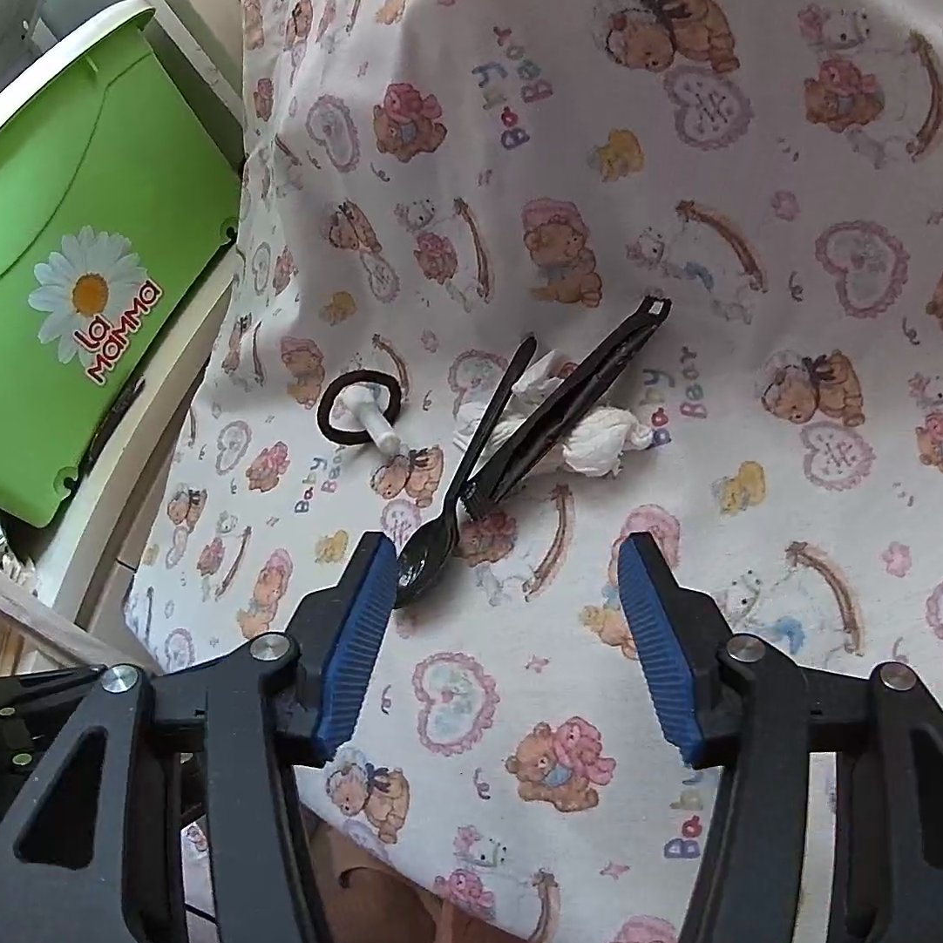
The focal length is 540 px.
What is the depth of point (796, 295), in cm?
16.0
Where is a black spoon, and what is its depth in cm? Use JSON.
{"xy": [432, 544], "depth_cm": 18.2}
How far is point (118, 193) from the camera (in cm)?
33.7
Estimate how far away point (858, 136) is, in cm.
11.5
